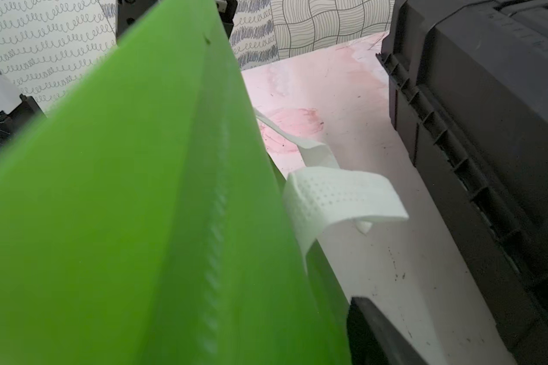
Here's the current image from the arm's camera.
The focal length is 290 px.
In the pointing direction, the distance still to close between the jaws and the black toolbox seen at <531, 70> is 10.7 centimeters.
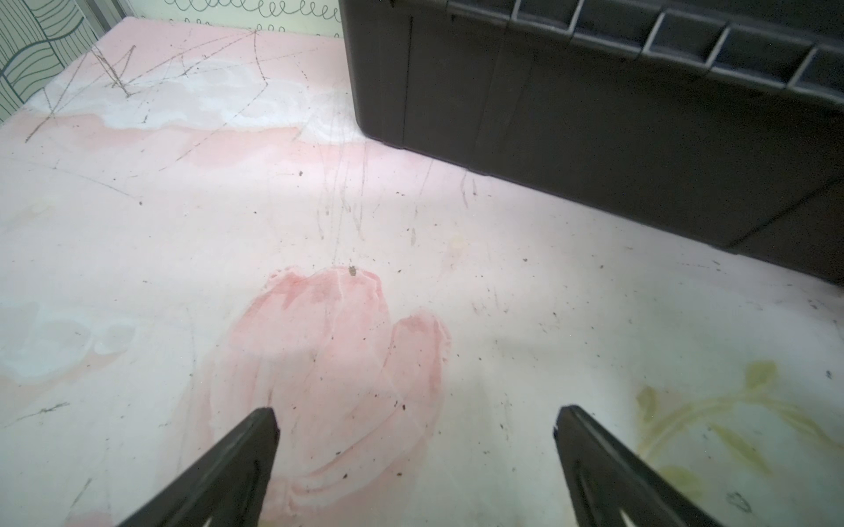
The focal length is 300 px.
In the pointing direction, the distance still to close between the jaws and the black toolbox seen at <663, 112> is 10.5 centimeters.
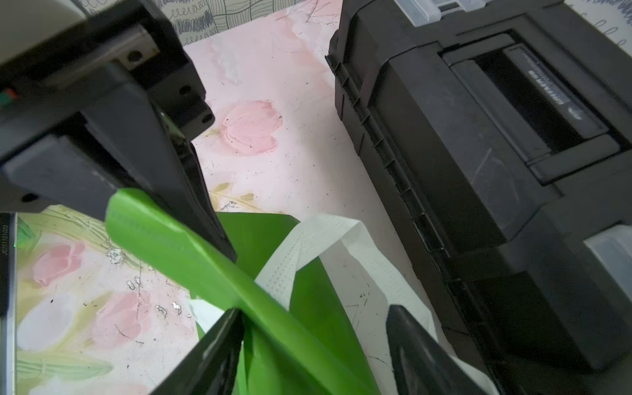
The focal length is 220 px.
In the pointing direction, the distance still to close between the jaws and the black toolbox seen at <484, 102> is 11.5 centimeters.
